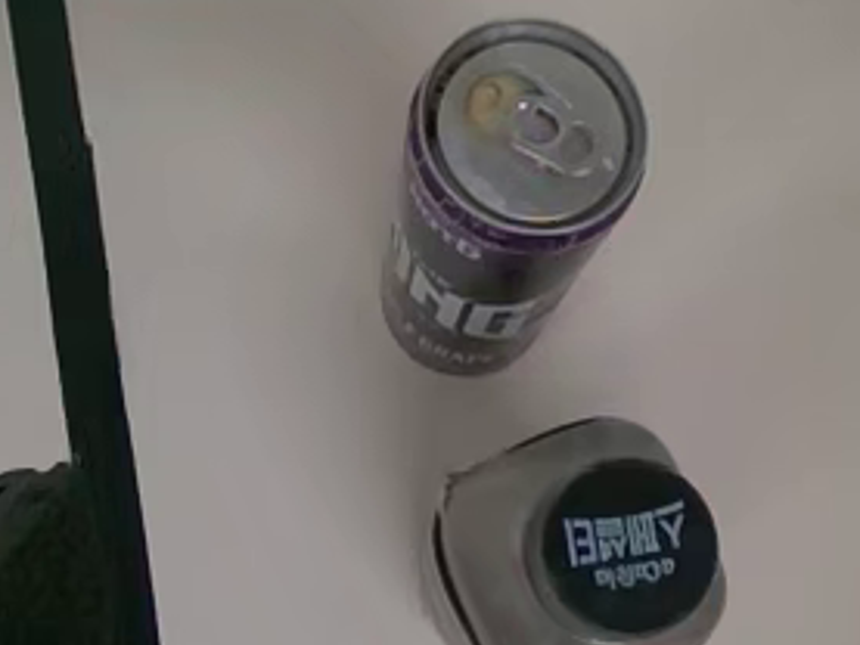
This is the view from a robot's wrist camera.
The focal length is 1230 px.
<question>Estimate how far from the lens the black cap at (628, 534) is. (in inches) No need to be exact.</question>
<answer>10 inches</answer>
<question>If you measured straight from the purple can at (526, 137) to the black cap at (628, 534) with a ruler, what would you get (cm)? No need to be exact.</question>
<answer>10 centimetres</answer>
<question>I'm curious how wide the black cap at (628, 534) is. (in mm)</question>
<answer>38 millimetres</answer>
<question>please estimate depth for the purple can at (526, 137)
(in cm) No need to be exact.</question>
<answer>28 centimetres</answer>
